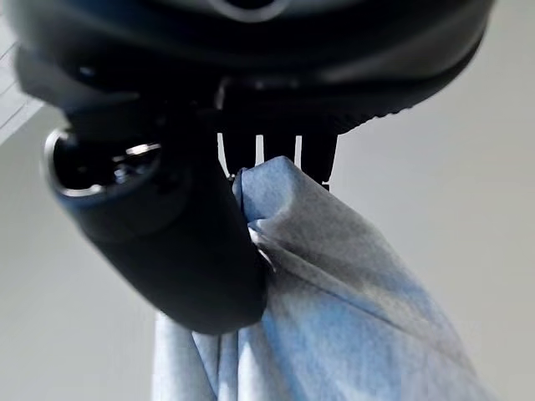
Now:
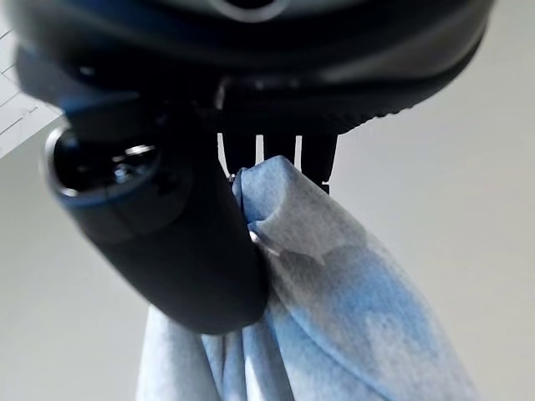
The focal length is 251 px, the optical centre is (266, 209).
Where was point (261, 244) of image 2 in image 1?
moved
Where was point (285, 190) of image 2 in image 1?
moved
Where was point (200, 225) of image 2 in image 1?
on the gripper
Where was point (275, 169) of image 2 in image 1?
moved
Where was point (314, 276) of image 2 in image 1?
moved
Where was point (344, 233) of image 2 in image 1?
moved
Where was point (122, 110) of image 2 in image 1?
on the gripper
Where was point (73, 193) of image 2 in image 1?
on the gripper
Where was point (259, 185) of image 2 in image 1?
moved
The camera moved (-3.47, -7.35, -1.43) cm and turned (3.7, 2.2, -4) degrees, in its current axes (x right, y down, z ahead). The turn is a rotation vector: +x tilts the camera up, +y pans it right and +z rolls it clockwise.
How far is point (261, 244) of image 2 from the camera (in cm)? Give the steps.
Match in image 1: it moved, so can't triangulate
Estimated depth: about 7.7 cm
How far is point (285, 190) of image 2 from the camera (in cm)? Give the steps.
Match in image 1: it moved, so can't triangulate
Estimated depth: about 7.8 cm
